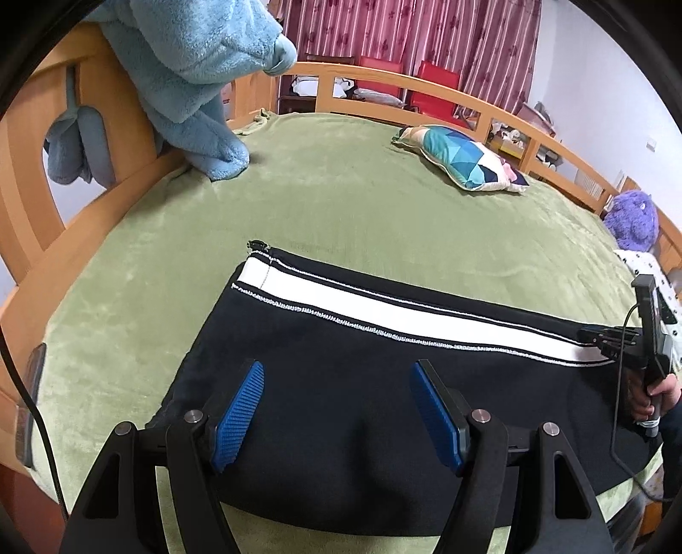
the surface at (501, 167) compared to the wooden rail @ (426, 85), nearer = surface at (501, 167)
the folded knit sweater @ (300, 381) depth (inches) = Not in view
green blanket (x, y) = (362, 213)
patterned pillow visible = YES
